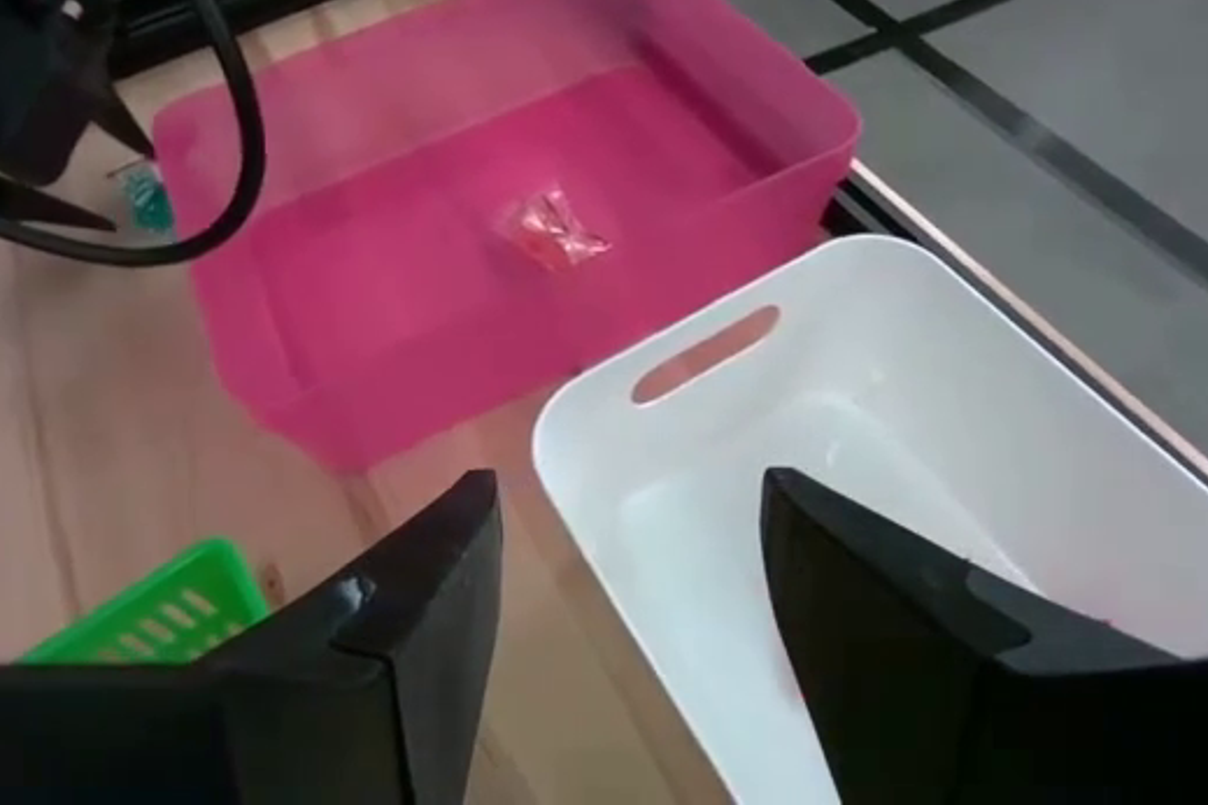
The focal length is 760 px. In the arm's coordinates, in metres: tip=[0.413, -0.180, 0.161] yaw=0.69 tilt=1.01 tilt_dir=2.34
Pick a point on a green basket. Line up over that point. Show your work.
Green basket: pixel (196, 603)
Where the gripper would land: (670, 747)
Gap right in the picture ≈ -0.144 m
Gap up in the picture ≈ 0.033 m
Picture right, in the arm's axes = (cos(yaw), sin(yaw)) = (cos(0.69), sin(0.69)) = (0.771, 0.637)
Picture up, in the arm's axes = (-sin(yaw), cos(yaw)) = (-0.637, 0.771)
Move = gap right × picture right + gap up × picture up = -0.144 × (0.771, 0.637) + 0.033 × (-0.637, 0.771) = (-0.132, -0.066) m
Goal = tip + move = (0.413, -0.180) + (-0.132, -0.066) = (0.281, -0.246) m
Distance to move = √((-0.132)² + (-0.066)²) = 0.148 m
Already lined up (within 0.02 m)? 0.148 ≥ 0.02, so no
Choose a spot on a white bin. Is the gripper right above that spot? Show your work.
White bin: pixel (894, 394)
Where the gripper would land: (670, 747)
Gap right in the picture ≈ 0.089 m
Gap up in the picture ≈ 0.112 m
Picture right, in the arm's axes = (cos(yaw), sin(yaw)) = (cos(0.69), sin(0.69)) = (0.771, 0.637)
Picture up, in the arm's axes = (-sin(yaw), cos(yaw)) = (-0.637, 0.771)
Move = gap right × picture right + gap up × picture up = 0.089 × (0.771, 0.637) + 0.112 × (-0.637, 0.771) = (-0.003, 0.143) m
Goal = tip + move = (0.413, -0.180) + (-0.003, 0.143) = (0.410, -0.037) m
Distance to move = √((-0.003)² + 0.143²) = 0.143 m
Lined up (within 0.02 m)? 0.143 ≥ 0.02, so no
